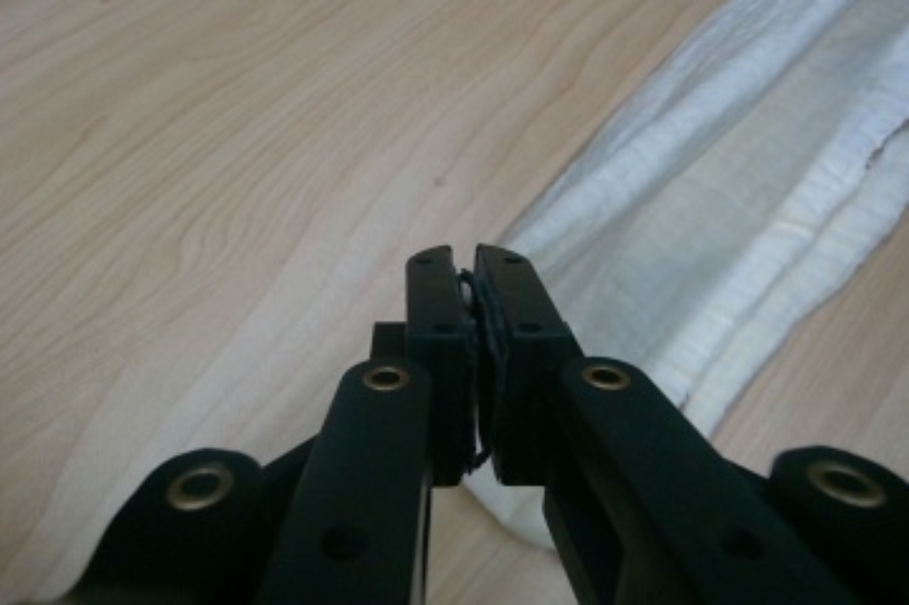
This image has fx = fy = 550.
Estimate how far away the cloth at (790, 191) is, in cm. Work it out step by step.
True span ≈ 10.3 cm
Opposite edges: (658, 72), (865, 258)
Span in pixels = sqrt((865 - 658)^2 + (258 - 72)^2) = 278 px
Depth = focal length * true span / span in pixels = 550 * 10.3 / 278 = 20.4 cm
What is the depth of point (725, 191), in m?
0.20
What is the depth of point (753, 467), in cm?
15.4
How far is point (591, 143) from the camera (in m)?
0.21
